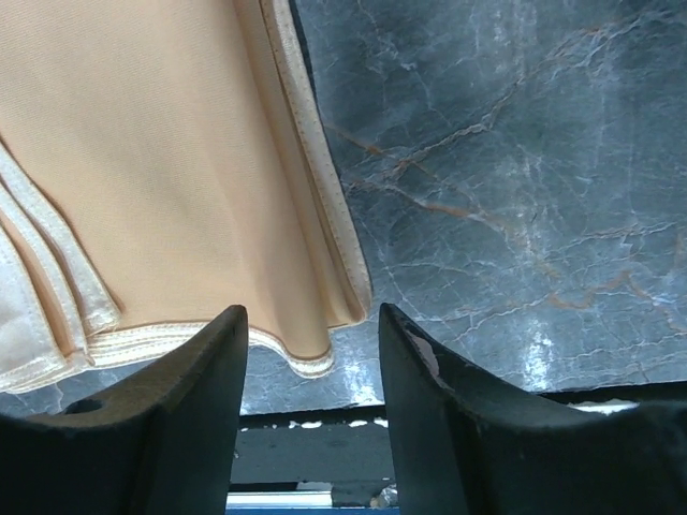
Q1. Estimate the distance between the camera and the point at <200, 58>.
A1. 13.5 cm

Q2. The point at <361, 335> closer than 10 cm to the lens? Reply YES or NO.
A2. NO

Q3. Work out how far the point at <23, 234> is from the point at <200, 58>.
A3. 10.0 cm

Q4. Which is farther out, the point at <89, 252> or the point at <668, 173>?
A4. the point at <89, 252>

